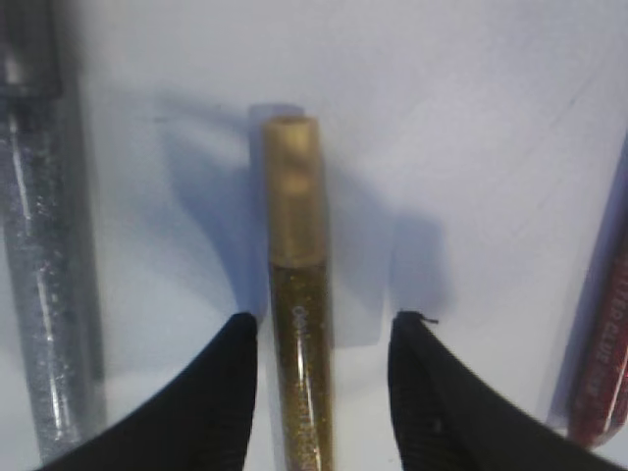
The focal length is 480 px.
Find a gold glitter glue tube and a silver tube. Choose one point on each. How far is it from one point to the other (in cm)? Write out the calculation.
Gold glitter glue tube: at (296, 294), depth ≈ 11.0 cm
Silver tube: at (45, 276), depth ≈ 10.6 cm
Offset across the image ≈ 5.4 cm
Depth offset = 11.0 − 10.6 = 0.4 cm
Straight-line distance = √(offset across the image² + depth offset²) = √(5.4² + 0.4²) = 5.4 cm
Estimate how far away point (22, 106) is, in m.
0.092
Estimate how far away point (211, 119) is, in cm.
10.5
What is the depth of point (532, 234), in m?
0.125
